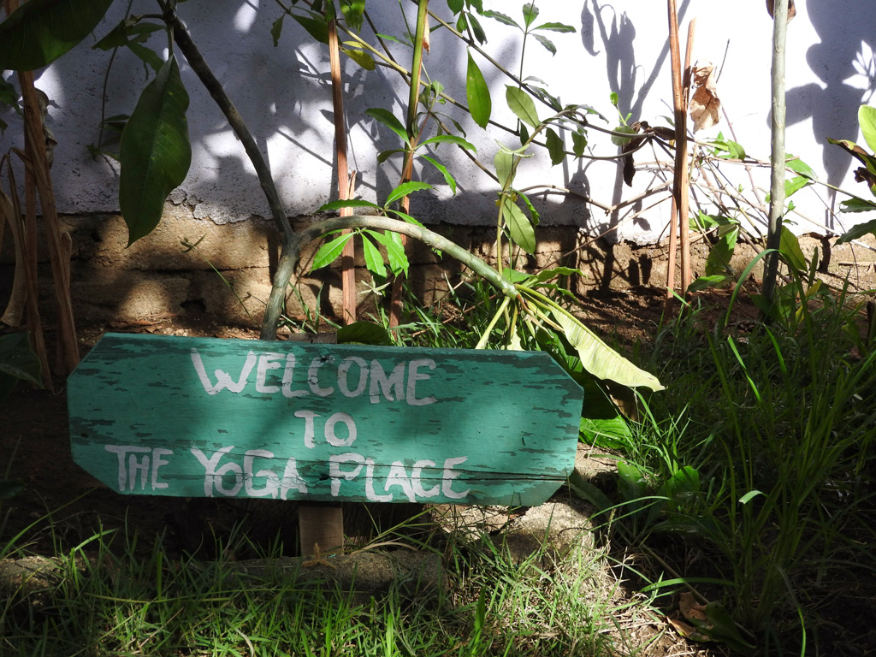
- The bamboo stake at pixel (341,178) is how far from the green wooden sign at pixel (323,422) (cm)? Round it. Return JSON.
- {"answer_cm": 62}
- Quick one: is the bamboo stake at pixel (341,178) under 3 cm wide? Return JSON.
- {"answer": true}
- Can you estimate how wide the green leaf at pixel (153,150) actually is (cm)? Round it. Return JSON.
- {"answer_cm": 7}
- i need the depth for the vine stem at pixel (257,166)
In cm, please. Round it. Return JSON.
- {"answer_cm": 114}
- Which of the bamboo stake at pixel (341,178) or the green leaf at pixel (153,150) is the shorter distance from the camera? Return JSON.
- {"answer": "green leaf"}
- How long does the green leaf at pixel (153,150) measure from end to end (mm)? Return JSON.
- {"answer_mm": 190}
